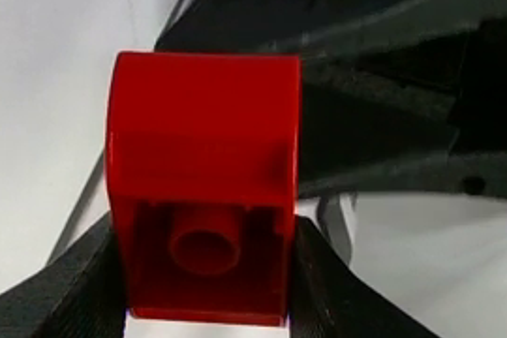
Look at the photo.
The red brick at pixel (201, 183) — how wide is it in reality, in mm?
approx. 32 millimetres
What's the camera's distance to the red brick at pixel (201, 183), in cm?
approx. 12.2 centimetres
